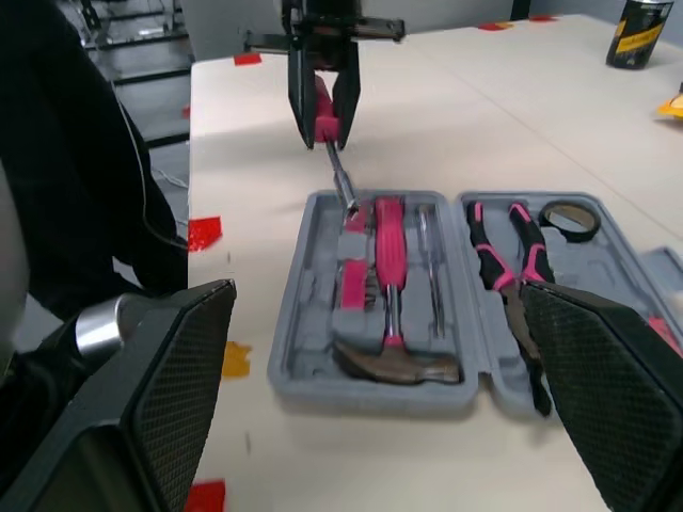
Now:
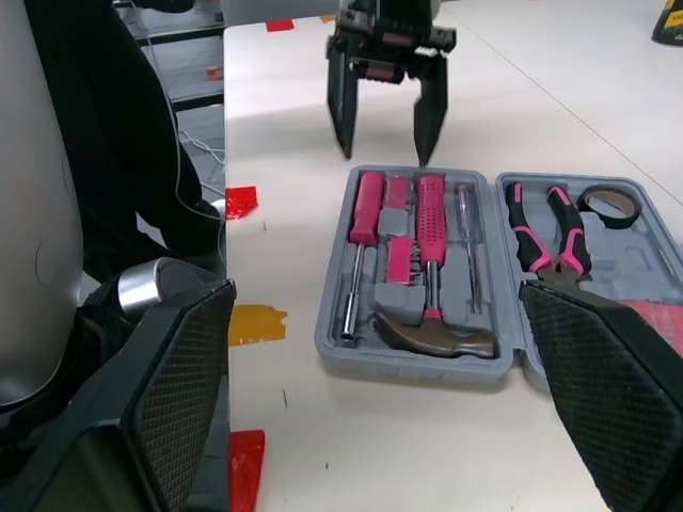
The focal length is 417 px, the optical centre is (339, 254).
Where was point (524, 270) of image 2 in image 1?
[487, 289]
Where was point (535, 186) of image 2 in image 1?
[495, 203]
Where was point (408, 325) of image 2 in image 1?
[368, 353]
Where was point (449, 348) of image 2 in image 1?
[412, 375]
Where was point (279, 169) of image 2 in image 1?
[238, 198]
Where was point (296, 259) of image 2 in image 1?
[253, 290]
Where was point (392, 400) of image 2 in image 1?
[352, 435]
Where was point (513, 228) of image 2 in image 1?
[475, 247]
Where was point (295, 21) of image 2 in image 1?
[262, 56]
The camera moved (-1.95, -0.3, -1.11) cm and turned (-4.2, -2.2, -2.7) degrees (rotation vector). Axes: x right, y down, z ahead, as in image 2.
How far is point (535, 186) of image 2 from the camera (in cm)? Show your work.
Same point in image 1: (495, 203)
Lens distortion: small
Corrected for the turn = (495, 203) rotated by (4.2, 2.2, 2.7) degrees = (518, 179)
Shift in x = 518 - 535 = -17 px
Pixels from centre = 518 - 339 = 179 px
Depth = (focal length * move right - pixels from centre * move ahead) / shift = (417 * (-1.95) - 179 * (-1.11)) / (-17) = (-813.15 - (-198.69)) / (-17) = -614.46 / (-17) = 36.1 cm
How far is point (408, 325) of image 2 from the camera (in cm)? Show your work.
Same point in image 1: (368, 353)
Lens distortion: small
Corrected for the turn = (368, 353) rotated by (4.2, 2.2, 2.7) degrees = (380, 323)
Shift in x = 380 - 408 = -28 px
Pixels from centre = 380 - 339 = 41 px
Depth = (focal length * move right - pixels from centre * move ahead) / shift = (417 * (-1.95) - 41 * (-1.11)) / (-28) = (-813.15 - (-45.51)) / (-28) = -767.64 / (-28) = 27.4 cm
